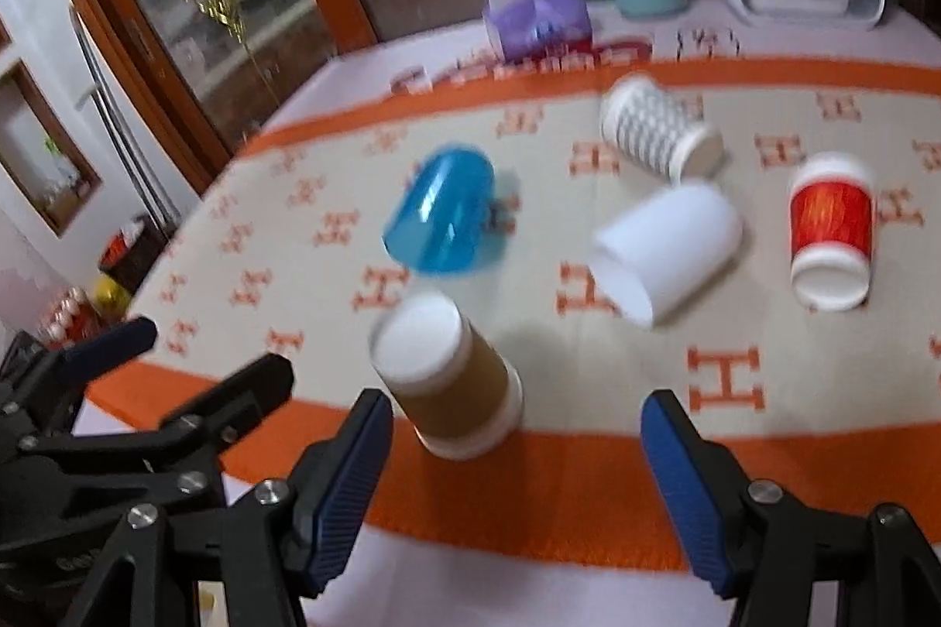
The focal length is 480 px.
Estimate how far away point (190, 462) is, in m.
0.100
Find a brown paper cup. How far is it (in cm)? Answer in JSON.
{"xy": [461, 395], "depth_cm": 23.8}
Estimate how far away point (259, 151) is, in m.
0.682
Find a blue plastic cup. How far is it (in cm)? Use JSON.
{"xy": [435, 231], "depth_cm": 34.4}
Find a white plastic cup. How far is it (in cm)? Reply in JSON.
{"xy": [650, 258], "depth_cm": 26.6}
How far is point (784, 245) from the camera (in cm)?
30.6
